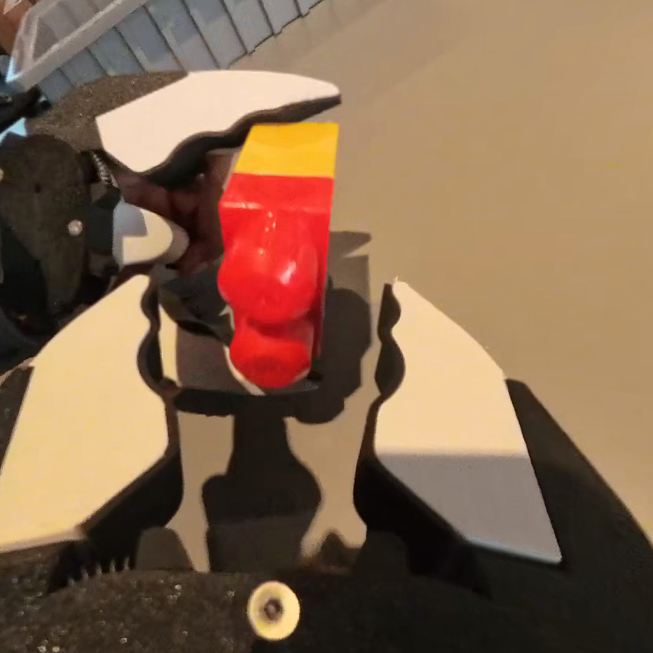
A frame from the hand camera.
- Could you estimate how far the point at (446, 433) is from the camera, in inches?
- I'd say 3.3 in.
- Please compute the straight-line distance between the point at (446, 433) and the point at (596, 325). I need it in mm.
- Just about 134 mm.
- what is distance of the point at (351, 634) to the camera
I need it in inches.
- About 2.0 in.
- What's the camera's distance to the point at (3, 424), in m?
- Its depth is about 0.070 m.
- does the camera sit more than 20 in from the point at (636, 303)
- No
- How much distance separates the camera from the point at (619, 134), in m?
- Looks like 0.227 m.
